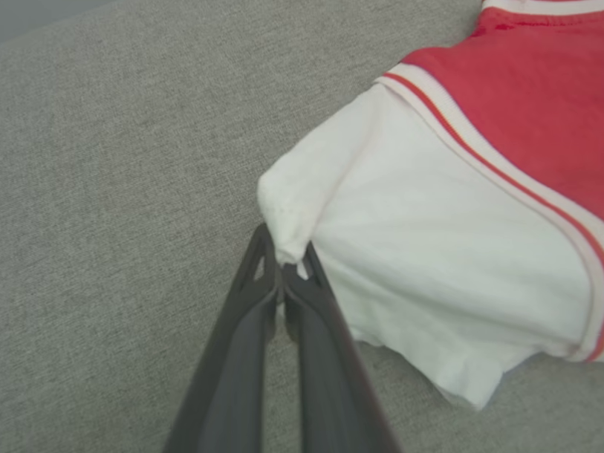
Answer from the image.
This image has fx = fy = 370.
white sleeve (x, y): (287, 239)
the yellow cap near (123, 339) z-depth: not in this picture
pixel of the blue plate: not in this picture
